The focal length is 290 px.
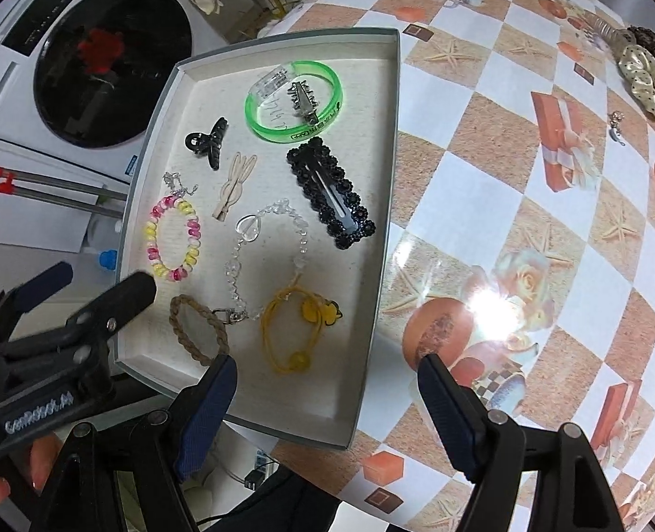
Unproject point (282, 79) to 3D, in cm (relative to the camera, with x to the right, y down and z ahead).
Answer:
(-3.7, -15.6, 20.2)

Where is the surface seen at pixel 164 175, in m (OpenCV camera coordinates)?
(-0.151, -0.087, 0.230)

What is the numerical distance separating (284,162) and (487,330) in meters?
0.183

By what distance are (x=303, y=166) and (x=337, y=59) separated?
0.373 feet

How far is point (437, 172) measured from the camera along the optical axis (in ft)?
0.594

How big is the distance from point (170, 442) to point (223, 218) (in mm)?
172

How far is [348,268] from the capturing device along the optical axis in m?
0.186

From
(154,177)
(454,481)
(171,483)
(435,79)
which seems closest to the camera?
(171,483)

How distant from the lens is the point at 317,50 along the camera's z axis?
0.195 m

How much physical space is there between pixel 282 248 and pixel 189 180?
110 mm

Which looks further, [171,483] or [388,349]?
[388,349]

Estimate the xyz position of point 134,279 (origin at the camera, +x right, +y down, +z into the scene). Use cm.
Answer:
(-9.2, 0.5, 11.6)

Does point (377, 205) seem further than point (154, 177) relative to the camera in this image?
No

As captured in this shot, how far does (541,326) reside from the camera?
154mm

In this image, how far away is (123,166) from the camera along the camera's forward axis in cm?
69.0

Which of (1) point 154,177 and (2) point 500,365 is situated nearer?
(2) point 500,365

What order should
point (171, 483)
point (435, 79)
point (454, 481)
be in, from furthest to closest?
point (435, 79) > point (454, 481) > point (171, 483)

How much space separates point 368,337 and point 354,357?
0.016m

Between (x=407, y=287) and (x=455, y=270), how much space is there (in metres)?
0.034

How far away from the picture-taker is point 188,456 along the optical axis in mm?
65

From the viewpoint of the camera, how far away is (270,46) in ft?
0.630

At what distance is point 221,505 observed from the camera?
765 mm

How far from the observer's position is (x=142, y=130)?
26.51 inches
